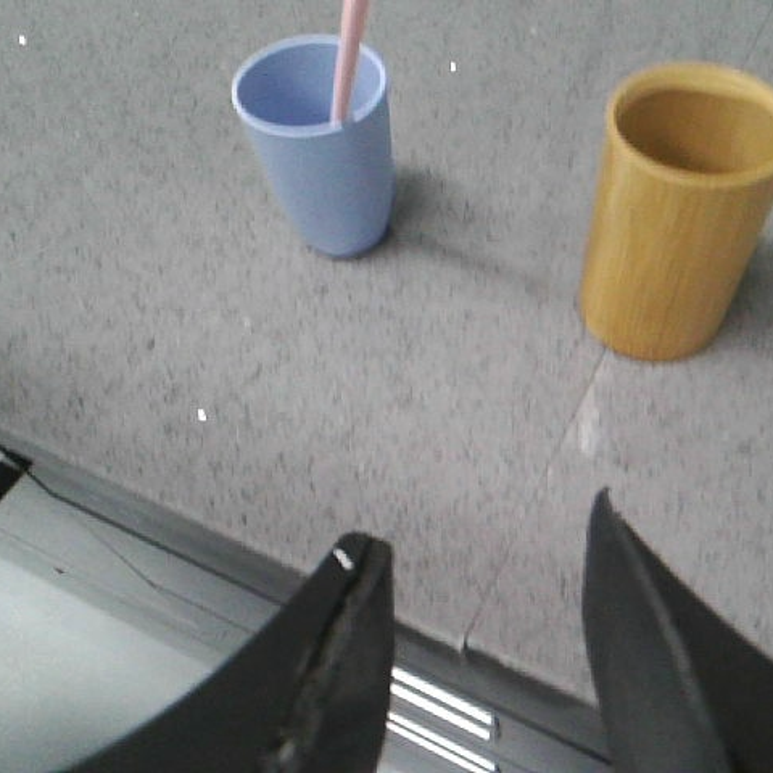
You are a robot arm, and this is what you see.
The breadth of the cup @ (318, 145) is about 6.8cm.
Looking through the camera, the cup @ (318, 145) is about 38.8cm away.
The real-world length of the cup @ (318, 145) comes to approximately 11.7cm.
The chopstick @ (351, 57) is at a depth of 34.3cm.
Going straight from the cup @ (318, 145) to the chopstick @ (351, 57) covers 5.6cm.
